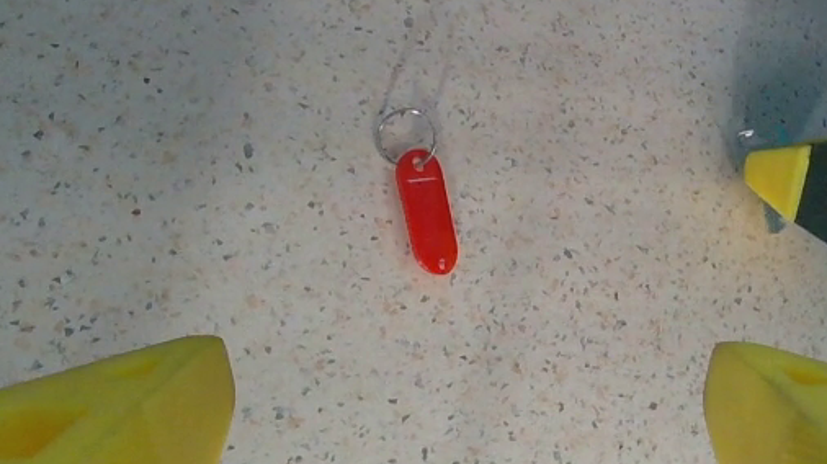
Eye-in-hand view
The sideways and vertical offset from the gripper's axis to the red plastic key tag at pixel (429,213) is 1.4 centimetres to the left and 6.0 centimetres down.
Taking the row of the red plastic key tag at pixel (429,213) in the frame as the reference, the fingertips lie below it.
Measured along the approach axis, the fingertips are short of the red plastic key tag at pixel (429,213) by 13.3 centimetres.
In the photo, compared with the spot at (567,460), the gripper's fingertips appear higher.
